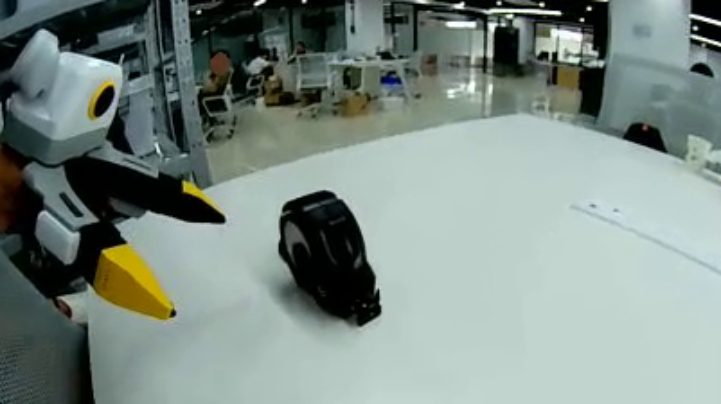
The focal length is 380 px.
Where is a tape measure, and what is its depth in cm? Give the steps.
Pixel: (326, 254)
Opposite edges: (304, 195), (345, 318)
Apparent span = sqrt((345 - 304)^2 + (318 - 195)^2) = 130 px
Physical span: about 10.3 cm
Depth = focal length * physical span / apparent span = 380 * 10.3 / 130 = 30.1 cm
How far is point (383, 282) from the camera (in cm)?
34.1
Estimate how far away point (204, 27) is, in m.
4.545
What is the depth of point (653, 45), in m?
3.680
